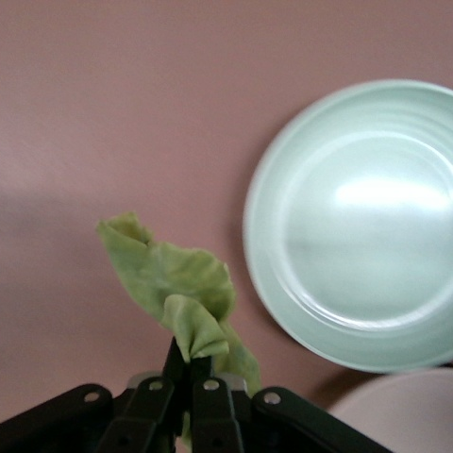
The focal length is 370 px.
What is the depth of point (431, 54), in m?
0.259
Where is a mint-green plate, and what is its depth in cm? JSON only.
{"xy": [378, 221], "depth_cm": 26.7}
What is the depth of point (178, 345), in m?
0.152
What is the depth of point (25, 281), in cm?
28.3
